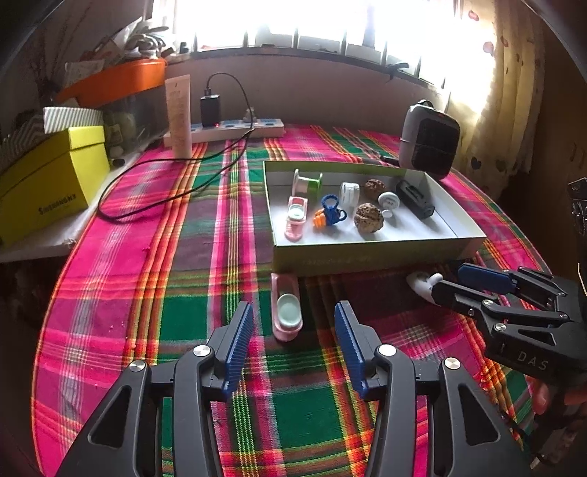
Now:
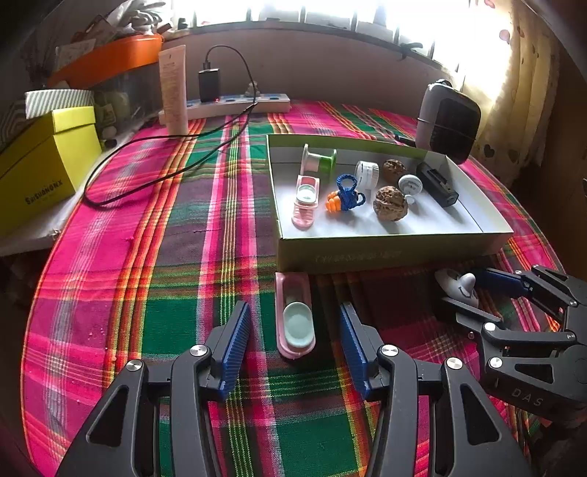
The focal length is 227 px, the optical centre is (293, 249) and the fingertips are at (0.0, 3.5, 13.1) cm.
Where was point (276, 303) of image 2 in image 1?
[272, 298]
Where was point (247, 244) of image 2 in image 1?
[248, 253]
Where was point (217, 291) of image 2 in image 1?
[223, 290]
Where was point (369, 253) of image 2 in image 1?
[350, 258]
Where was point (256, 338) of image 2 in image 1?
[256, 326]
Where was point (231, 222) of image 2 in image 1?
[234, 236]
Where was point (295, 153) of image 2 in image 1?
[287, 177]
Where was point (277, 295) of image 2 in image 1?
[273, 291]
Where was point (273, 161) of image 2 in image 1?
[269, 184]
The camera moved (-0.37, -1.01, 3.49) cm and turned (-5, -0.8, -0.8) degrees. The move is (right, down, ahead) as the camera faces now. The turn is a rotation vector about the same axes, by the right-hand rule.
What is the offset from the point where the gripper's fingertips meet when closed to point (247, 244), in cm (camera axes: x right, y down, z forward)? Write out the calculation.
Same point in image 1: (248, 253)
Lens distortion: small
Without the rotation = (248, 253) rotated by (5, 0.8, 0.8) degrees = (251, 233)
Shift in y = 233 − 244 = -11 px
Pixels from centre = 233 − 249 = -16 px
Depth = (focal length × move down − pixels from centre × move ahead) ÷ shift = (227 × (-1.01) − (-16) × 3.49) ÷ (-11) = (-229.27 − (-55.84)) ÷ (-11) = -173.43 ÷ (-11) = 15.8 cm
Right of the camera = (x − centre x) × depth ÷ focal length = (247 − 293) × 15.8 ÷ 227 = -3.2 cm
Down from the camera = (y − centre y) × depth ÷ focal length = (244 − 249) × 15.8 ÷ 227 = -0.3 cm
From the fingertips = (right, down, depth) − fingertips = (-3.2, -0.3, 15.8) − (0.0, 3.5, 13.1) = (-3.2, -3.8, 2.7) cm
Between the fingers? no
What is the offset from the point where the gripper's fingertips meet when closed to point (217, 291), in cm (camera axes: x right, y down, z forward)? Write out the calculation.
Same point in image 1: (223, 290)
Lens distortion: small
Without the rotation = (223, 290) rotated by (5, 0.8, 0.8) degrees = (227, 269)
Shift in y = 269 − 291 = -22 px
Pixels from centre = 269 − 249 = 20 px
Depth = (focal length × move down − pixels from centre × move ahead) ÷ shift = (227 × (-1.01) − 20 × 3.49) ÷ (-22) = (-229.27 − 69.8) ÷ (-22) = -299.07 ÷ (-22) = 13.6 cm
Right of the camera ≈ -4.8 cm
Down from the camera ≈ 2.7 cm
From the fingertips = (right, down, depth) − fingertips = (-4.8, 2.7, 13.6) − (0.0, 3.5, 13.1) = (-4.8, -0.8, 0.5) cm
Between the fingers? maybe
